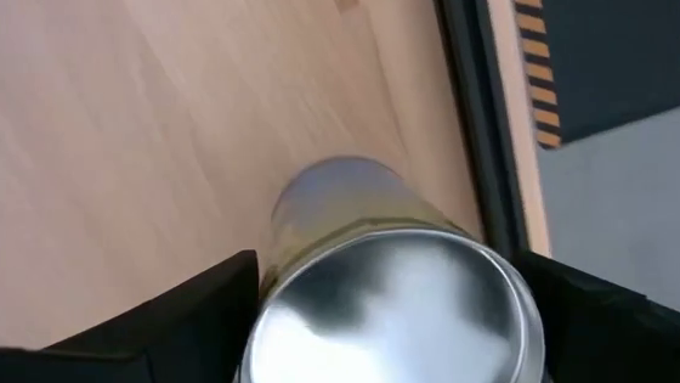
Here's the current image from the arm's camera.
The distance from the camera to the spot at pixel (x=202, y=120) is 17 centimetres.
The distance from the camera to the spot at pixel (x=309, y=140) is 18 centimetres.
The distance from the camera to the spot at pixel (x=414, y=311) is 9 centimetres.
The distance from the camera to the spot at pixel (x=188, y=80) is 16 centimetres.
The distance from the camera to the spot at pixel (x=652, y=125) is 106 centimetres.
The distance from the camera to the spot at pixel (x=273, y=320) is 9 centimetres.
